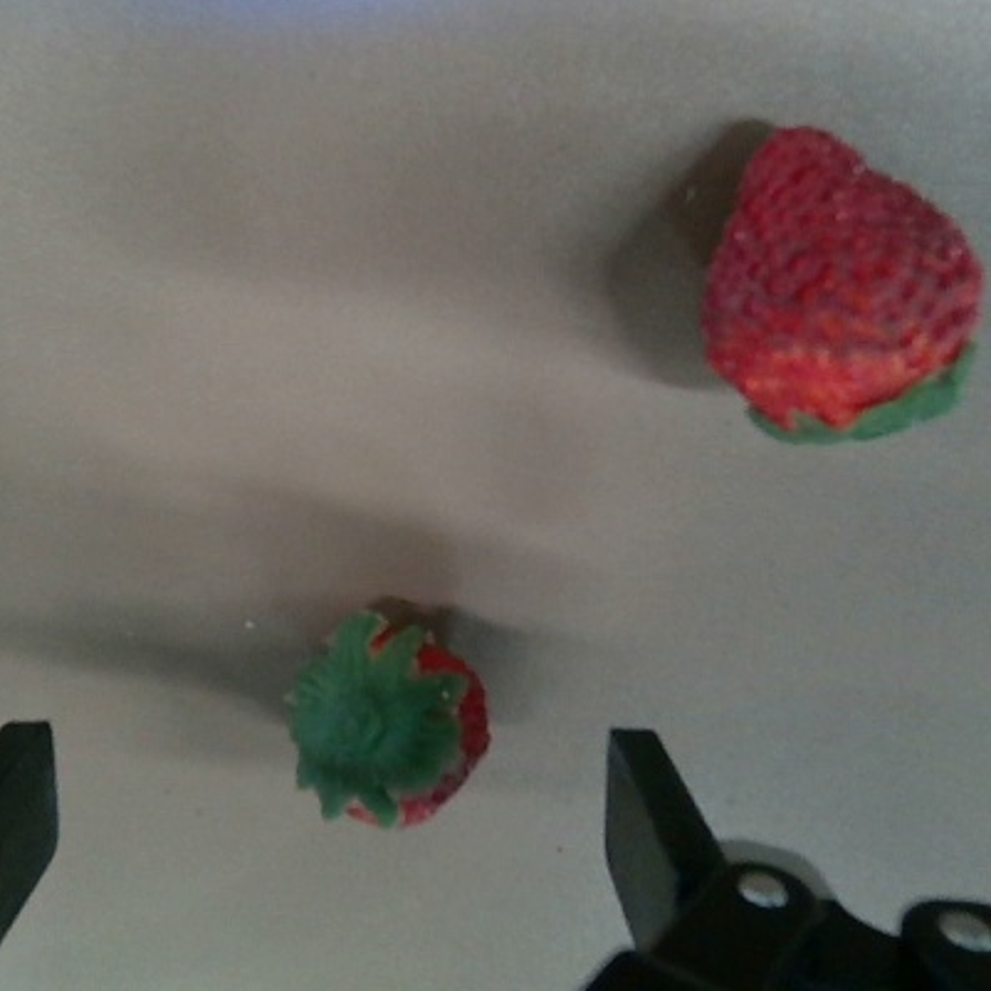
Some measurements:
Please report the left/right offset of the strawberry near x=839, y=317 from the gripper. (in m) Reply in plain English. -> Something like 0.061 m to the right.
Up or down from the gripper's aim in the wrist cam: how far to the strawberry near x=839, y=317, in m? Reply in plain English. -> 0.075 m up.
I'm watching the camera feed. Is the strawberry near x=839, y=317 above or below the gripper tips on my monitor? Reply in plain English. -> In the camera image, the strawberry near x=839, y=317 is above the gripper tips.
